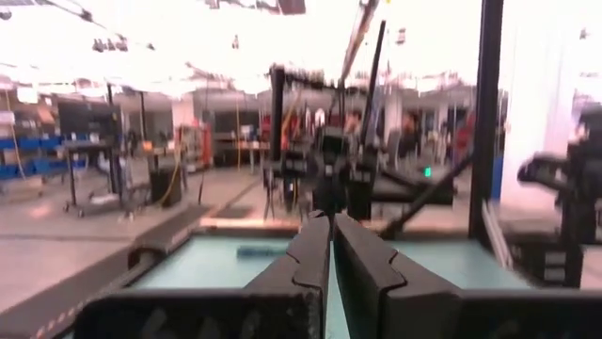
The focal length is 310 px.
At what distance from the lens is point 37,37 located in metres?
3.538

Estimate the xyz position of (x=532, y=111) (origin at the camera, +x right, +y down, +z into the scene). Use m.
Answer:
(1.986, -0.526, 2.611)

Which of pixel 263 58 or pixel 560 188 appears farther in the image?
pixel 263 58

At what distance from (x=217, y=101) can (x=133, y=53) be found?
46.41 inches

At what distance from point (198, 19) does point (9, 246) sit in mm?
2983

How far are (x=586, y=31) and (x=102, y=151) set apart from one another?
4719mm

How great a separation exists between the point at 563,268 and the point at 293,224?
2.169ft

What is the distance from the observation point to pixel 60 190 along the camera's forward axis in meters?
3.942

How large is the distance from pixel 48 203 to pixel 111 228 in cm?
135.8

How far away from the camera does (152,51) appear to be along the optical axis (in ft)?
12.616

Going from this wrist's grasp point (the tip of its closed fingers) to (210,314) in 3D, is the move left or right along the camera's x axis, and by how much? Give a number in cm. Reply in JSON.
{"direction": "left", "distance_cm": 2.1}

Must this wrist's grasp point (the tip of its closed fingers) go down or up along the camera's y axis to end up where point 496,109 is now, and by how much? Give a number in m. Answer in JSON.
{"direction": "up", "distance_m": 0.156}

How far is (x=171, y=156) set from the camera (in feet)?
12.777

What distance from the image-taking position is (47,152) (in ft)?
12.349

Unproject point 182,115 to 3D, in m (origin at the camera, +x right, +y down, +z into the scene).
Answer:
(-1.653, -0.779, 4.157)

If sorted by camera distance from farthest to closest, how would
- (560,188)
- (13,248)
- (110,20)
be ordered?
(110,20)
(13,248)
(560,188)

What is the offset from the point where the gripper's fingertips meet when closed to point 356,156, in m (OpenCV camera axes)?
(0.095, -0.050, 0.504)

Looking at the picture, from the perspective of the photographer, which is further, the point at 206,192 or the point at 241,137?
the point at 241,137

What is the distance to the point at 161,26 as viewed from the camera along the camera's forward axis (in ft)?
12.259

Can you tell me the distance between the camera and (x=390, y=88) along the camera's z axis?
11.835 feet

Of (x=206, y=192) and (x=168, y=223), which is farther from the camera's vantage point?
(x=206, y=192)

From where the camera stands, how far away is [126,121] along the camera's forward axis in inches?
157.97

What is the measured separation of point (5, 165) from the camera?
3.619m

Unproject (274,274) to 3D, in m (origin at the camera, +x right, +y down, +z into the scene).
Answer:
(-0.006, 0.021, 0.063)

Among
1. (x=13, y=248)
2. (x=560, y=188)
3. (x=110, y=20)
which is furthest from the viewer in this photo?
(x=110, y=20)

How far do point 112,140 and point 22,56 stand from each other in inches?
57.02

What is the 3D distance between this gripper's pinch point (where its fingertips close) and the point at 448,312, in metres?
0.073
